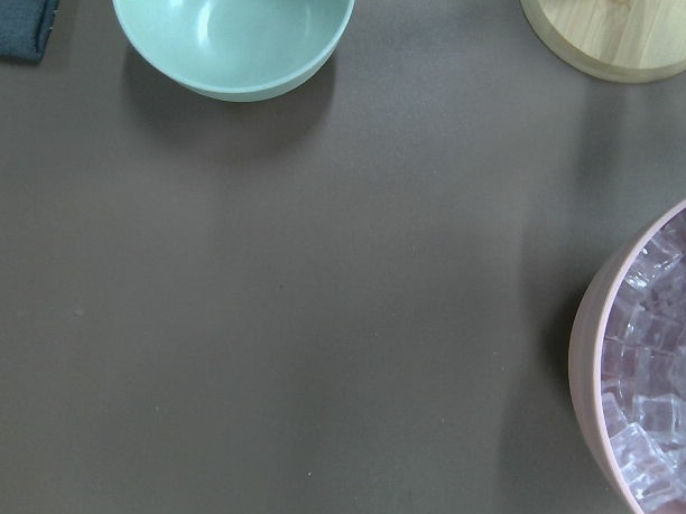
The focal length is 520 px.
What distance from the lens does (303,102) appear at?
0.338m

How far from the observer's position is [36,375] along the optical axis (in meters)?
0.318

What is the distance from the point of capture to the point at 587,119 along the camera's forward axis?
0.341 m

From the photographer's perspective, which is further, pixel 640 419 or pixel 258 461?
pixel 258 461

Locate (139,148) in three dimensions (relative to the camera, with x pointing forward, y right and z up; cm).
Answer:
(33.3, -13.0, 6.9)

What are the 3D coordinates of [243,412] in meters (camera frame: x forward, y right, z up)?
(0.319, -0.061, -0.095)

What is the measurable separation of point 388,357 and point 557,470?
0.411 ft

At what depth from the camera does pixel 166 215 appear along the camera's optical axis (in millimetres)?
329

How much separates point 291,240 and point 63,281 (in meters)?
0.143

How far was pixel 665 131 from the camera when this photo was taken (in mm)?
341

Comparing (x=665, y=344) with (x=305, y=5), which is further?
(x=305, y=5)

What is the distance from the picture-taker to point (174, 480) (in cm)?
31.4

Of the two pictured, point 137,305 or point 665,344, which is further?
point 137,305

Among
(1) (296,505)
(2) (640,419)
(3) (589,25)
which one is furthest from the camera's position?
(3) (589,25)

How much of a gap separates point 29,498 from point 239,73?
28.9 centimetres

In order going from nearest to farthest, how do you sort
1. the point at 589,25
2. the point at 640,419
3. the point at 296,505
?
the point at 640,419 < the point at 296,505 < the point at 589,25

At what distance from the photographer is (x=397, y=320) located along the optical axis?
326mm

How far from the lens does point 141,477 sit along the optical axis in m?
0.314

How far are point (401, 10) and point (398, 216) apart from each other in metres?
0.140

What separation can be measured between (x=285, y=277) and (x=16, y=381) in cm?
17.4

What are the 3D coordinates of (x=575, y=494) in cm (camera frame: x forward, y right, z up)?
(31.7, 14.3, -14.6)

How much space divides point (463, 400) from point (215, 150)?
22.2cm

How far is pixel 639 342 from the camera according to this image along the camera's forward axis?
0.946 feet
